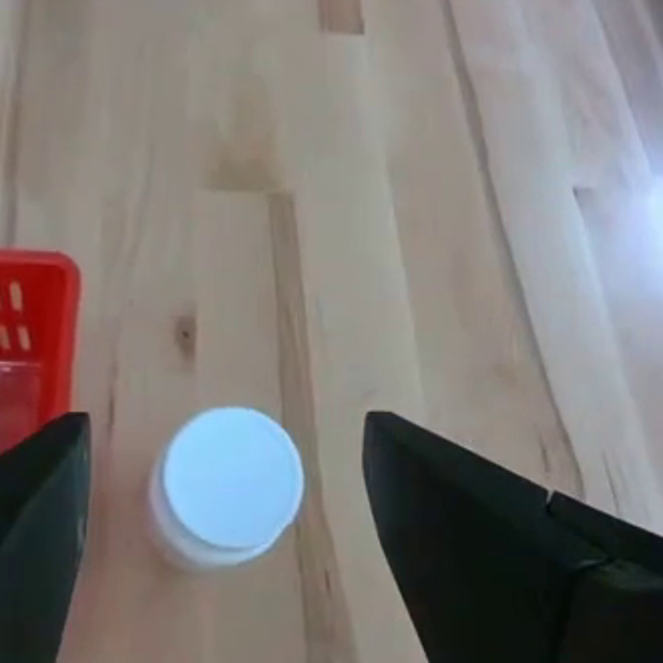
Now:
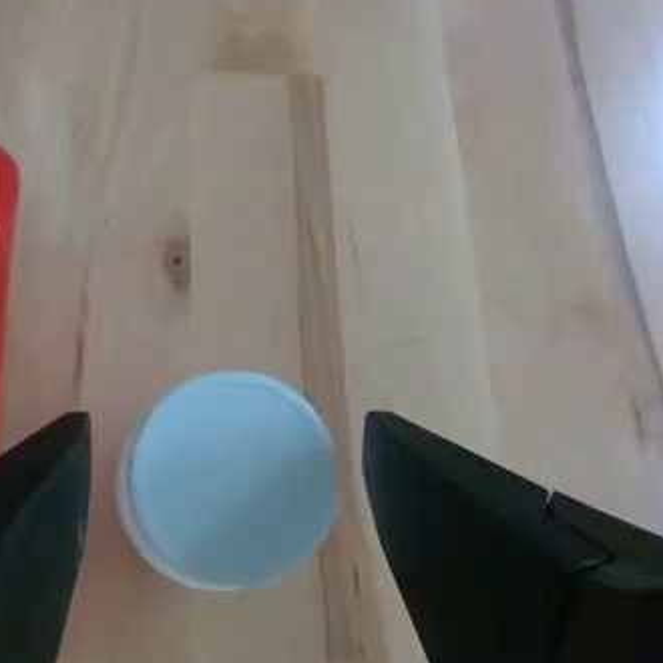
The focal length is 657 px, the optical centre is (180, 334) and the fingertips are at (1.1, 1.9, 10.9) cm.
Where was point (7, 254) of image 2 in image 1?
[71, 332]
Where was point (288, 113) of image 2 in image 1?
[268, 223]
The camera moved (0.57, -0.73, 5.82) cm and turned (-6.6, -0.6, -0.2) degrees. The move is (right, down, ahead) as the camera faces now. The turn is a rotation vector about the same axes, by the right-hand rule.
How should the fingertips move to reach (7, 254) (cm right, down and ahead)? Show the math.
Match in image 1: (71, 332)
Lens distortion: small
Corrected for the turn = (71, 332) rotated by (6.6, 0.6, 0.2) degrees = (77, 256)
Shift in x = 77 - 7 = 70 px
Pixels from centre = 77 - 180 = -103 px
Depth = (focal length · move right - pixels from centre · move ahead) / shift = (657 · 0.57 - (-103) · 5.82) / 70 = (374.49 - (-599.46)) / 70 = 973.95 / 70 = 13.9 cm
Right of the camera = (x - centre x) · depth / focal length = (7 - 180) · 13.9 / 657 = -3.7 cm
Down from the camera = (y - centre y) · depth / focal length = (254 - 334) · 13.9 / 657 = -1.7 cm
From the fingertips = (right, down, depth) - fingertips = (-3.7, -1.7, 13.9) - (1.1, 1.9, 10.9) = (-4.8, -3.6, 3.0) cm
Would closing now pinch that exact spot? no
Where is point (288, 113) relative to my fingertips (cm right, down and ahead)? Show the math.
Match in image 1: (268, 223)
Lens distortion: small
Corrected for the turn = (268, 223) rotated by (6.6, 0.6, 0.2) degrees = (278, 143)
Shift in y = 143 - 113 = 30 px
Pixels from centre = 143 - 334 = -191 px
Depth = (focal length · move down - pixels from centre · move ahead) / shift = (657 · (-0.73) - (-191) · 5.82) / 30 = (-479.61 - (-1111.62)) / 30 = 632.01 / 30 = 21.1 cm
Right of the camera = (x - centre x) · depth / focal length = (288 - 180) · 21.1 / 657 = 3.5 cm
Down from the camera = (y - centre y) · depth / focal length = (113 - 334) · 21.1 / 657 = -7.1 cm
From the fingertips = (right, down, depth) - fingertips = (3.5, -7.1, 21.1) - (1.1, 1.9, 10.9) = (2.4, -9.0, 10.2) cm
Would closing now pinch that exact spot? no
